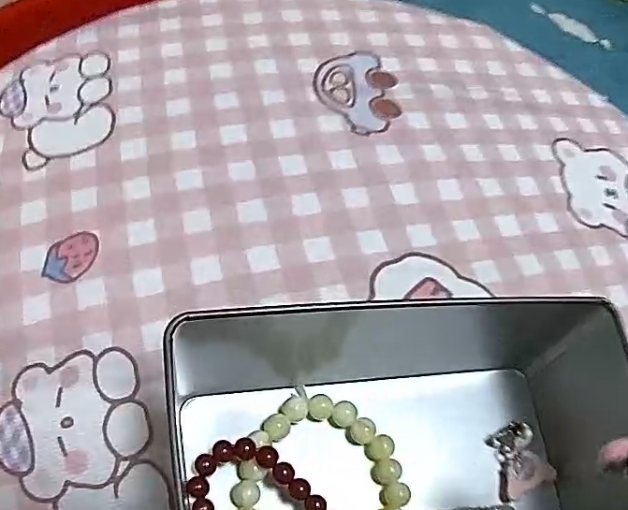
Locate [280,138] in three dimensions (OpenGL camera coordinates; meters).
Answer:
(-0.018, 0.056, -0.274)

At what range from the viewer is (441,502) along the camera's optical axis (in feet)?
0.629

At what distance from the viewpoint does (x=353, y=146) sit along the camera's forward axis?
0.917 feet

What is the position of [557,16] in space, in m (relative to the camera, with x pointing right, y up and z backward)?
(0.424, 0.480, -0.966)

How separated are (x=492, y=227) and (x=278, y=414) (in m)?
0.140

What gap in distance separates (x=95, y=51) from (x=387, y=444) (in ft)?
0.844

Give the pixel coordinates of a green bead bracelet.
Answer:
(316,484)

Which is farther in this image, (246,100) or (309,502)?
(246,100)

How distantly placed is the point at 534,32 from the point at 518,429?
0.887 meters

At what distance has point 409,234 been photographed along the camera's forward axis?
0.843 ft

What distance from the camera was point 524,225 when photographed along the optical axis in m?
0.274

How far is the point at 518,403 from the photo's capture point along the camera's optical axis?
0.716ft

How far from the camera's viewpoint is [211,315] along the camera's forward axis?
14.7 cm

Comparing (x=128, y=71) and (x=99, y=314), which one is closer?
(x=99, y=314)

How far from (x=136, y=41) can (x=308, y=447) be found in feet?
0.782

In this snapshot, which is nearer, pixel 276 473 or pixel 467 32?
pixel 276 473

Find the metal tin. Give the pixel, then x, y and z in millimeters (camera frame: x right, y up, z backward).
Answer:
(581, 396), at (96, -49, -187)

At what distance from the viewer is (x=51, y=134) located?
0.258m

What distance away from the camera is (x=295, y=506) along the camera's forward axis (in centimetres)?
18.4
